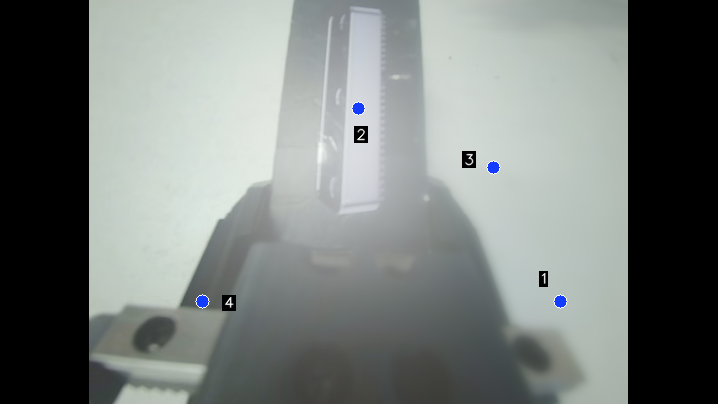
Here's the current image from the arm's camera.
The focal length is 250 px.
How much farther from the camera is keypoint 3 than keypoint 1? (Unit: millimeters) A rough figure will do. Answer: 25 millimetres
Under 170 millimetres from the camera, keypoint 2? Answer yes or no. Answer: yes
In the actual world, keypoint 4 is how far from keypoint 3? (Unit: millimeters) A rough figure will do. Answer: 128 millimetres
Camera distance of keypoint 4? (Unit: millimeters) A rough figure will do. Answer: 59 millimetres
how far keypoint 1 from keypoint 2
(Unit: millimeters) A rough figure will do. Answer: 107 millimetres
